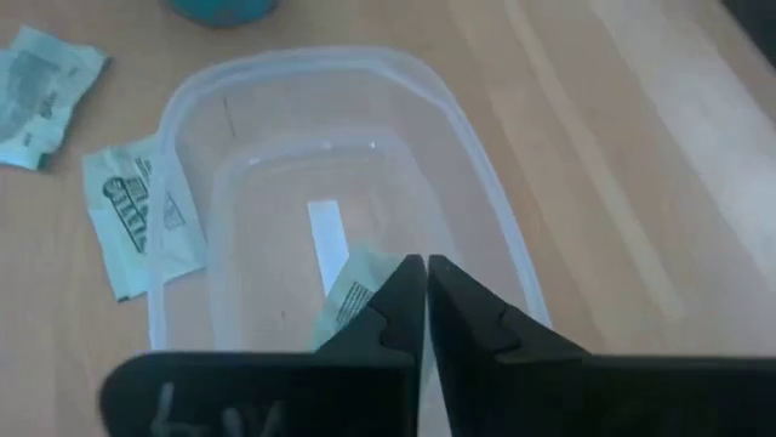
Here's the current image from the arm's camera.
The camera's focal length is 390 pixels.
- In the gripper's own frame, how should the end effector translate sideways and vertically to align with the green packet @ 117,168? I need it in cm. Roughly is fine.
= left 12 / up 2
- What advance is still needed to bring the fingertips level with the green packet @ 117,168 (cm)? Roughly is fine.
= 5
